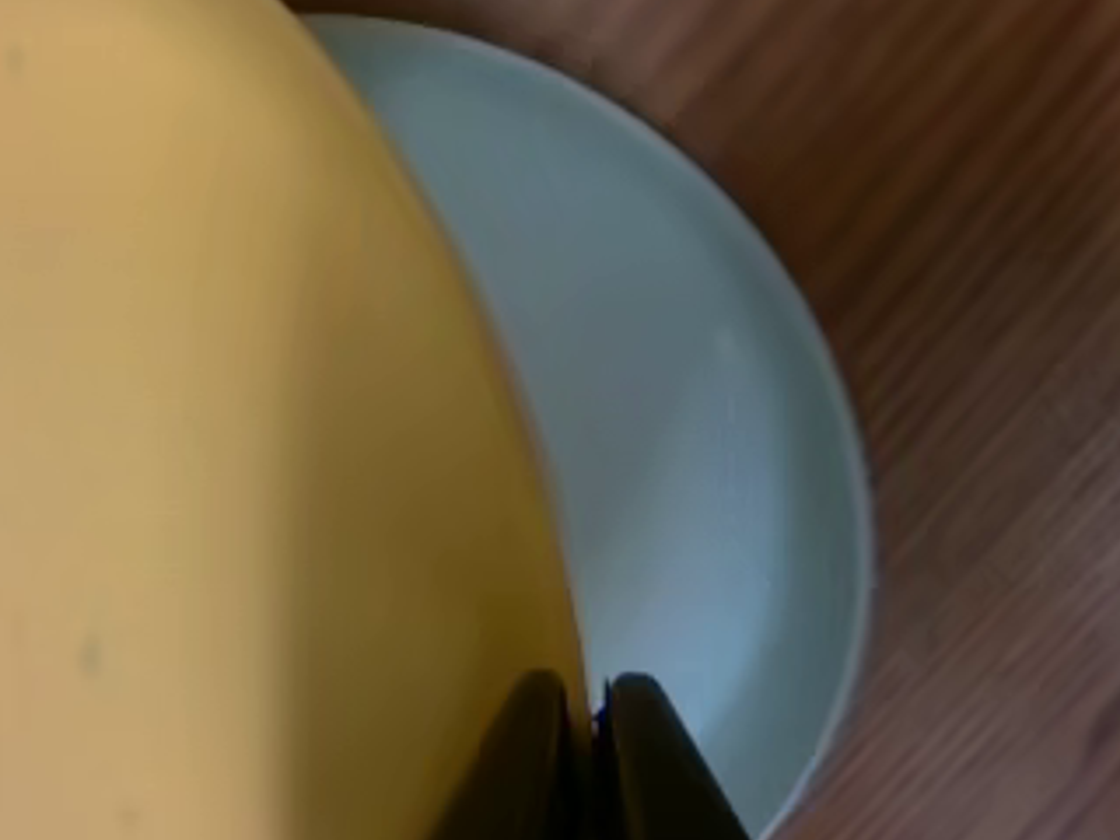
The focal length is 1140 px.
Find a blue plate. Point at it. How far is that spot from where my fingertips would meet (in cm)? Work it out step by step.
Where the fingertips would meet: pixel (579, 734), depth ≈ 9.5 cm
Blue plate: pixel (677, 425), depth ≈ 20.9 cm
Forward = object depth - fingertip depth = 20.9 - 9.5 = 11.4 cm
Right of the fingertips ≈ 1.8 cm
Down from the fingertips ≈ -1.5 cm
Straight-line distance = √(forward² + right² + down²) = √(11.4² + 1.8² + (-1.5)²) = 11.6 cm
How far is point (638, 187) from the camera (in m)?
0.20
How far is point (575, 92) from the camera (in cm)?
19.6
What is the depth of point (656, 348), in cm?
20.6
